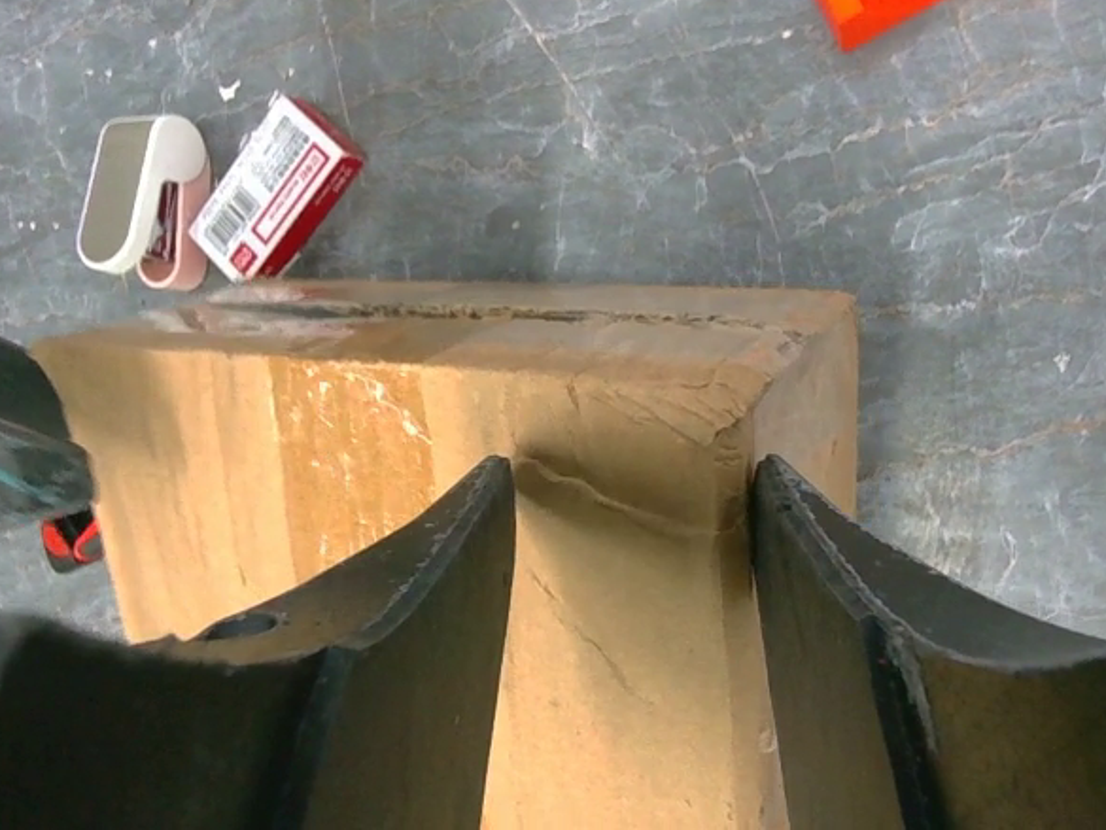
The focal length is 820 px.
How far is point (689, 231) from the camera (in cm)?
28.3
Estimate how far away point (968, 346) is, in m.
0.259
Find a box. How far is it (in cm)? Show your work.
Location: (295, 167)
Endpoints: (217, 266), (326, 121)
Size in the image = sqrt((326 - 217)^2 + (266 - 121)^2) = 181 px
Physical size ≈ 7.1 cm
Depth = focal length * physical size / size in the image = 820 * 7.1 / 181 = 32.2 cm
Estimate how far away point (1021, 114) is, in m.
0.255
